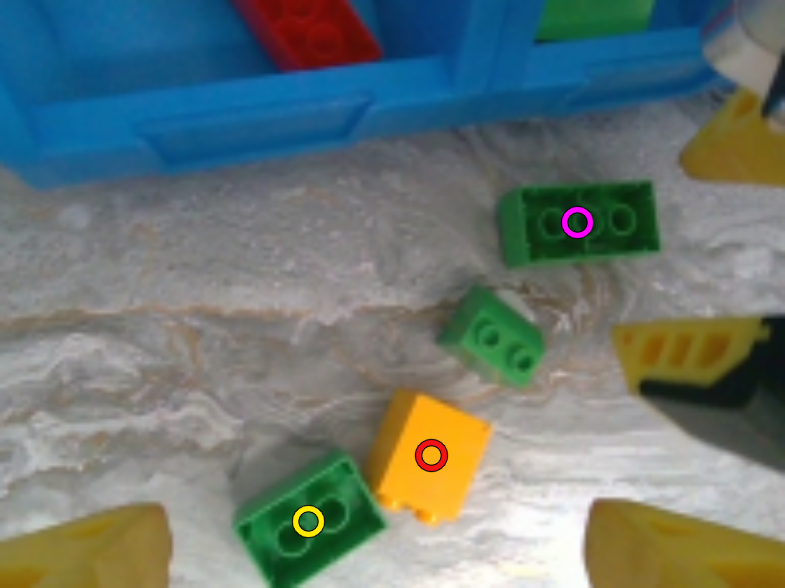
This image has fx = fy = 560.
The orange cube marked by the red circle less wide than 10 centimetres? yes
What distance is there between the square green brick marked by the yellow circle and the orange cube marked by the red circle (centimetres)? A string stretched from the square green brick marked by the yellow circle to the orange cube marked by the red circle would measure 5.4 centimetres.
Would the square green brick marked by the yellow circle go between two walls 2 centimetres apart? no
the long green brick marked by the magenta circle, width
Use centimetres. The breadth of the long green brick marked by the magenta circle is about 3.1 centimetres.
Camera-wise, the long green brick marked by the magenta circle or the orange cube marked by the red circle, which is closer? Measured from the camera, the closer of the long green brick marked by the magenta circle and the orange cube marked by the red circle is the orange cube.
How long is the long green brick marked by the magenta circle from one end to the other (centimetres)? A ruler laid along the long green brick marked by the magenta circle would read about 6.7 centimetres.
